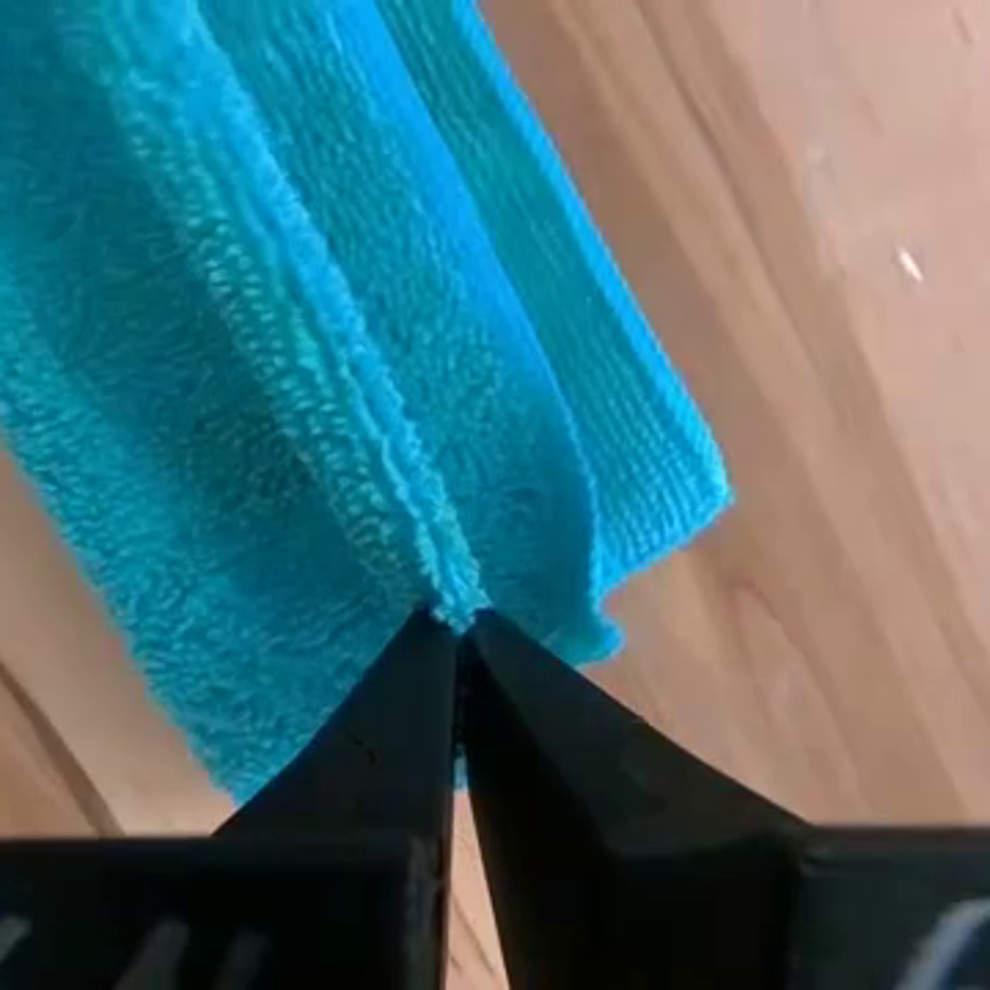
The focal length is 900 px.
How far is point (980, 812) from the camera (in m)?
0.15
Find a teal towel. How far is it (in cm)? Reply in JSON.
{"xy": [226, 207], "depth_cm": 11.9}
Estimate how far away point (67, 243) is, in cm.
12.7
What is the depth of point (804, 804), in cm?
14.6
